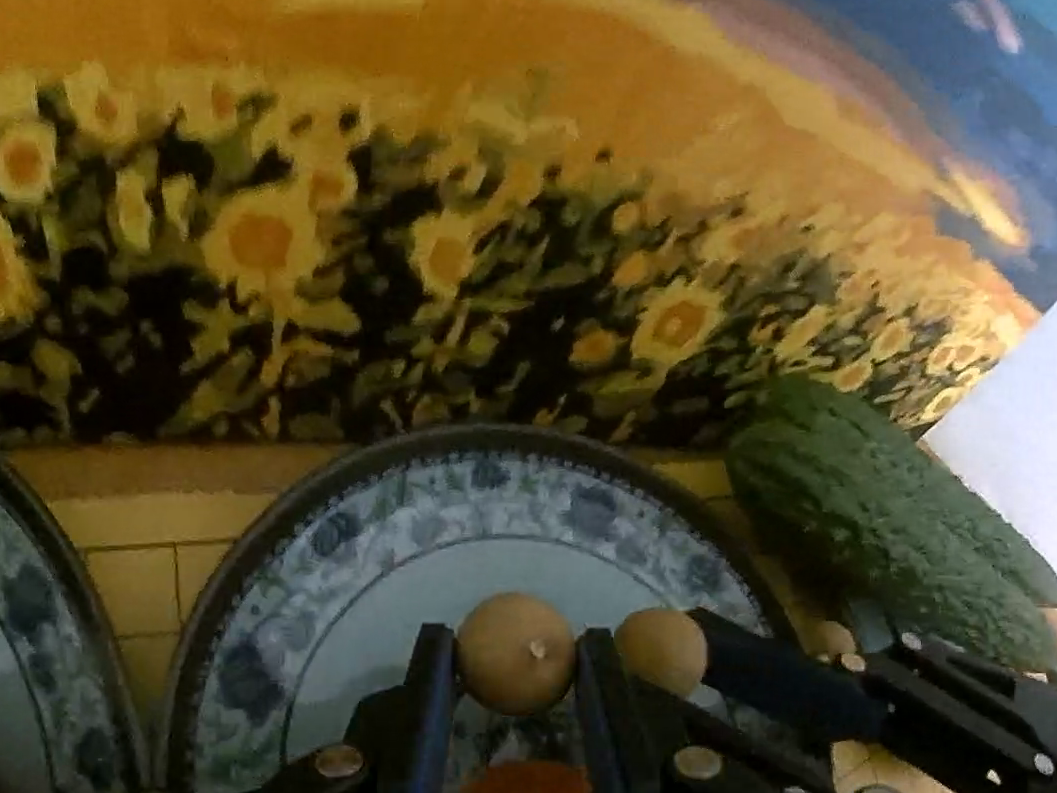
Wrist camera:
The estimated width of the small tan round fruit seen at x=515, y=652 is 2.2 cm.
Along the camera's viewing axis, the blue-patterned plate seen at x=375, y=525 is 14.6 cm out.
From the look of it, the small tan round fruit seen at x=515, y=652 is 10.8 cm from the camera.
